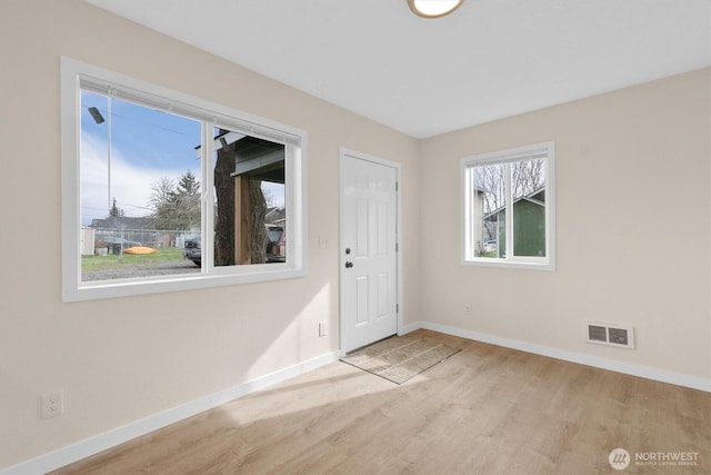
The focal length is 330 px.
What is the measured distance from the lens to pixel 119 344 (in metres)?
1.96

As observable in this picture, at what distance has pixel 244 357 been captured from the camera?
99.7 inches

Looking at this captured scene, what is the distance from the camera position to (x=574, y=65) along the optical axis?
97.9 inches

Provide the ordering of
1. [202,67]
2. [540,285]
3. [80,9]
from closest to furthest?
1. [80,9]
2. [202,67]
3. [540,285]

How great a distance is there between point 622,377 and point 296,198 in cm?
323

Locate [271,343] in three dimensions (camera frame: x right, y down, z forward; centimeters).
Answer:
(-69, 87, 271)

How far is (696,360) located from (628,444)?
4.23 ft

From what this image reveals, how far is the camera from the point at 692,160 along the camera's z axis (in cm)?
260

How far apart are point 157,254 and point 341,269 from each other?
1643 mm

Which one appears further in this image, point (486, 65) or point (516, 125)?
point (516, 125)

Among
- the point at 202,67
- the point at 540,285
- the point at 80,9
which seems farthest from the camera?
the point at 540,285

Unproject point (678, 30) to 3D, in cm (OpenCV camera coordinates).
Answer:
(204, -131, 208)

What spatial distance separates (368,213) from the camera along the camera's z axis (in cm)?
369

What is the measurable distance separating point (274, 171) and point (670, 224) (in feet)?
11.0

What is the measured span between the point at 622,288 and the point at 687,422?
1.10 metres

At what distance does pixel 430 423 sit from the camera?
2.18 metres

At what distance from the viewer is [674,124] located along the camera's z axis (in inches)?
105

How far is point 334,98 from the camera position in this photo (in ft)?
10.2

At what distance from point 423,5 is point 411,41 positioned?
413 mm

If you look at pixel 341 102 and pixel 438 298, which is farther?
pixel 438 298

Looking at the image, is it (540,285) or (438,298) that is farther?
(438,298)

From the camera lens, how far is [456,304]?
4039 millimetres

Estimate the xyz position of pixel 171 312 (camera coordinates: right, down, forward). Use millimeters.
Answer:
(-1213, 491, 2172)
